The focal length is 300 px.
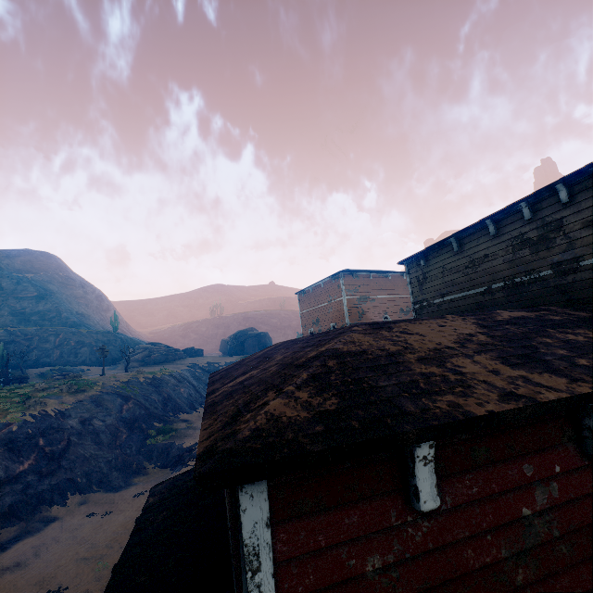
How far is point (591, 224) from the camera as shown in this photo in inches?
273

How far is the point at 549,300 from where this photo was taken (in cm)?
788

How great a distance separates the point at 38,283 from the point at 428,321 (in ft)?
259

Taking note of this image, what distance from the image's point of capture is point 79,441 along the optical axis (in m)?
20.9

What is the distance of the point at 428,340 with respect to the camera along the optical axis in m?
3.68

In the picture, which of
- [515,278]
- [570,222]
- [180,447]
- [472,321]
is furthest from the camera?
[180,447]

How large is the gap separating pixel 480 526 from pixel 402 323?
261 centimetres

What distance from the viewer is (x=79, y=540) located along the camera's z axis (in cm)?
1395

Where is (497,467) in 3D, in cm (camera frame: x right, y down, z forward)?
(158, 135, 234)

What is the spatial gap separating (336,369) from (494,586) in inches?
73.7

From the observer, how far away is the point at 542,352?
3.26m

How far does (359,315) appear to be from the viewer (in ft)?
78.8

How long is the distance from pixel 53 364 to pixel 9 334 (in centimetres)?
918

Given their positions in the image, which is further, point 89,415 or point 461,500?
point 89,415

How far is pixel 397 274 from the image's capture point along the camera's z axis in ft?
88.0

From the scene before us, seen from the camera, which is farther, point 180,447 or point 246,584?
point 180,447

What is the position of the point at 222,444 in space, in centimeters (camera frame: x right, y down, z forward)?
(-46, 92, 184)

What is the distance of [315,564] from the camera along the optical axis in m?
1.85

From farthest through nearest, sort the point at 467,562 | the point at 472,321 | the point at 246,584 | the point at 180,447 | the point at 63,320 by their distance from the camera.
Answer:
1. the point at 63,320
2. the point at 180,447
3. the point at 472,321
4. the point at 467,562
5. the point at 246,584

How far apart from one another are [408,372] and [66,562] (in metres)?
17.7

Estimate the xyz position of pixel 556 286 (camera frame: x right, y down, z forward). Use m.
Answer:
(6.77, -0.25, 7.73)

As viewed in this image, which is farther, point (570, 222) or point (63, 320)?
point (63, 320)

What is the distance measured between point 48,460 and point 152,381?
43.2 feet
